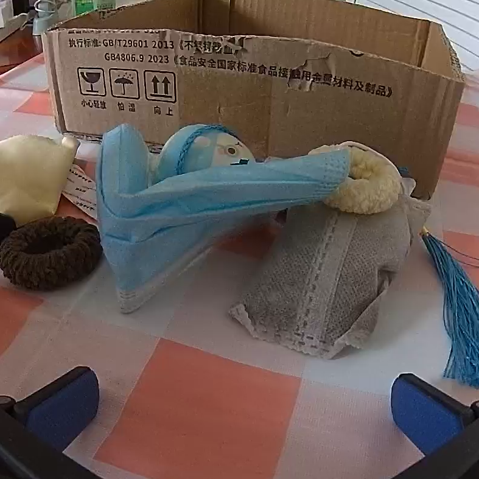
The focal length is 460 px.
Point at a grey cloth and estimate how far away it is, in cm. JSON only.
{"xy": [314, 296], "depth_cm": 16.8}
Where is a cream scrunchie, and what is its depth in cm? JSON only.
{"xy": [371, 188], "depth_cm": 17.8}
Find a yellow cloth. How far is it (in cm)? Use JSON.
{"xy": [16, 178], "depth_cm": 21.9}
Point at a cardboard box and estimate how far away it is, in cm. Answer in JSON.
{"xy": [297, 73], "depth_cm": 21.7}
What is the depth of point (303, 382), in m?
0.157
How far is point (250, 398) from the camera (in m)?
0.151
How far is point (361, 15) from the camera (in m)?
0.389
